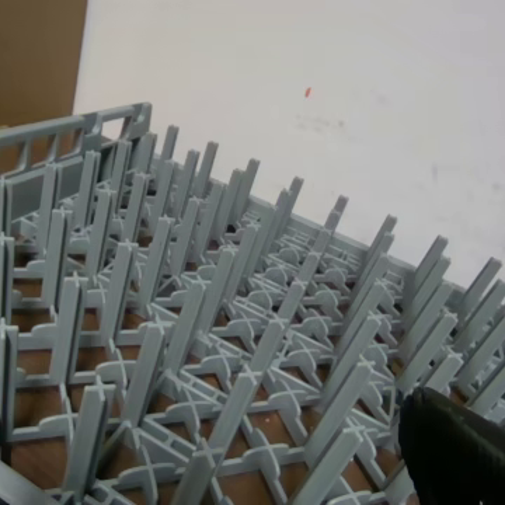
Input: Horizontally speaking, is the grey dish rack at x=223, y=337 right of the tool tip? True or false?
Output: true
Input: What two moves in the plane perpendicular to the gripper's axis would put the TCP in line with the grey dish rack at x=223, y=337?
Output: 0.9 inches right; 5.9 inches down
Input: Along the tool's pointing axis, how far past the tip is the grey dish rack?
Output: approximately 9.0 inches
